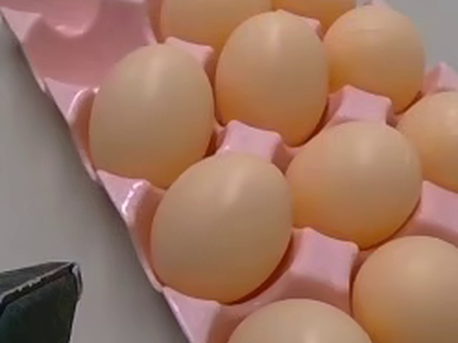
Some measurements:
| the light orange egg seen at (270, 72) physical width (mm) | 38 |
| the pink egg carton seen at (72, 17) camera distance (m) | 0.30 |
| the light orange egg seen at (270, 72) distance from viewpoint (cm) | 24 |
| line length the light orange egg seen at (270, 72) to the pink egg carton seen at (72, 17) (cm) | 11 |
